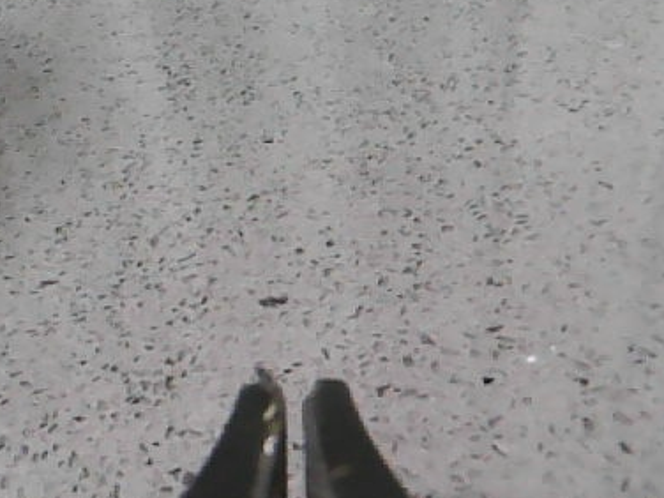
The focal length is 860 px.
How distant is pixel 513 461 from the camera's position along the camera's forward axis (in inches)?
6.20

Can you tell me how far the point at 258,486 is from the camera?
0.285 feet

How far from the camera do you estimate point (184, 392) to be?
0.174 metres

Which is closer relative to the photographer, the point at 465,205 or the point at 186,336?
the point at 186,336

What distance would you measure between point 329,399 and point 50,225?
137 mm

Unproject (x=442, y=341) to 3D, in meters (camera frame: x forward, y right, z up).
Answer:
(0.180, 0.023, -0.019)

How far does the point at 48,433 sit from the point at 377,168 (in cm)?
10.7

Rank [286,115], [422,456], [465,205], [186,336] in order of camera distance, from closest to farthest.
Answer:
[422,456], [186,336], [465,205], [286,115]

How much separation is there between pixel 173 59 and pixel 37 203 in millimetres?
82

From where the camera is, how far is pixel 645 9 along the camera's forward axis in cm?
28.6

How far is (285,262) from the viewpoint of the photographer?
0.663 ft

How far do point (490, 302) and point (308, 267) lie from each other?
42 millimetres

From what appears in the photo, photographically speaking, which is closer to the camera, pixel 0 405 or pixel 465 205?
pixel 0 405

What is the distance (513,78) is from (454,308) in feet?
0.326

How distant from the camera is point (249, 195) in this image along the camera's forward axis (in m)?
0.224

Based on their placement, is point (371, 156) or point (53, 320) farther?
point (371, 156)

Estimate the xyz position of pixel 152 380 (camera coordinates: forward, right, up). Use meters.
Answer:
(0.177, -0.037, -0.027)

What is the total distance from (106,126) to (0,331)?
0.281ft

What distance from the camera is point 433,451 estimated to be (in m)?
0.160

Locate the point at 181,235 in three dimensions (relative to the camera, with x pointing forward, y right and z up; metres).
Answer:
(0.212, -0.037, 0.003)

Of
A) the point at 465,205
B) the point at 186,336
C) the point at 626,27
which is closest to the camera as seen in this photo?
the point at 186,336

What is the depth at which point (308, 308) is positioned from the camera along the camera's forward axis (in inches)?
7.47

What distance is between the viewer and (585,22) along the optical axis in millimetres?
283
